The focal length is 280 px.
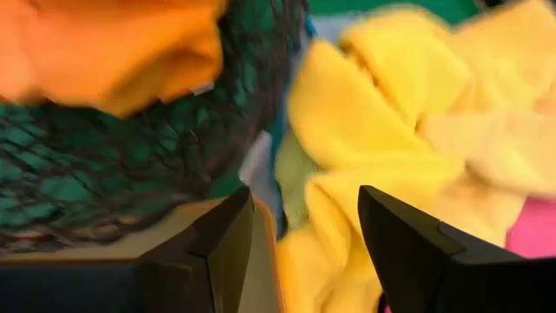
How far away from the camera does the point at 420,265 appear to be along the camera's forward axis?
0.219ft

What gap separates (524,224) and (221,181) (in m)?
0.25

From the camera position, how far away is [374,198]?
9.0 cm

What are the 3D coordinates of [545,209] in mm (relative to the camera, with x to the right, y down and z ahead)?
(219, 44, 228)

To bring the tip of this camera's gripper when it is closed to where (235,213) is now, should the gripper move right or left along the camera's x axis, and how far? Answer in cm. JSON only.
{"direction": "left", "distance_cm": 2.2}

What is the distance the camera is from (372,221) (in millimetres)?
92

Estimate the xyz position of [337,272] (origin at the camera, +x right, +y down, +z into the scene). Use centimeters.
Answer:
(3.7, 7.2, 17.4)

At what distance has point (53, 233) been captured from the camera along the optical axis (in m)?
0.15

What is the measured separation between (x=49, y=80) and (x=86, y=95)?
2.2cm

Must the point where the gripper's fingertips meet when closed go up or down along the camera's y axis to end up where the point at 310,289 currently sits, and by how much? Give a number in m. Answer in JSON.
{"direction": "down", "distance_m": 0.071}

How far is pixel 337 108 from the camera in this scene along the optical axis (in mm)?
188

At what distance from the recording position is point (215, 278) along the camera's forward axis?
64 mm

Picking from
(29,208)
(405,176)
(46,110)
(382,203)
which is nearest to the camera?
(382,203)

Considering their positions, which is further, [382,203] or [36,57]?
[36,57]

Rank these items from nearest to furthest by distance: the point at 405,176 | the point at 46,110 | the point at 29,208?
the point at 405,176 < the point at 29,208 < the point at 46,110

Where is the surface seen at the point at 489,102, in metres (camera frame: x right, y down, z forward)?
(0.166, -0.042, 0.218)

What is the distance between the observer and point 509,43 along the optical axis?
25.8cm

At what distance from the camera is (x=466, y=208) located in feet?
0.69

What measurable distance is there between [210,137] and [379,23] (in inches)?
6.55

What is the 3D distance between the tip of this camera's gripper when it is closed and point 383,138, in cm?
9.7

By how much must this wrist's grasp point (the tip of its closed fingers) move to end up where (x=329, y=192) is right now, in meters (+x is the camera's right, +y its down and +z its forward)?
(0.021, 0.004, 0.062)

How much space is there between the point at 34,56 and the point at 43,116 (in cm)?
9.1

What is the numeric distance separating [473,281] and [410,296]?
0.03 metres

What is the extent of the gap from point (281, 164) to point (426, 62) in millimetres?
128

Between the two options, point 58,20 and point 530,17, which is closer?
point 58,20

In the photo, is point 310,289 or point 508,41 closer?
point 310,289

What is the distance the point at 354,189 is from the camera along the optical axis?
6.60 inches
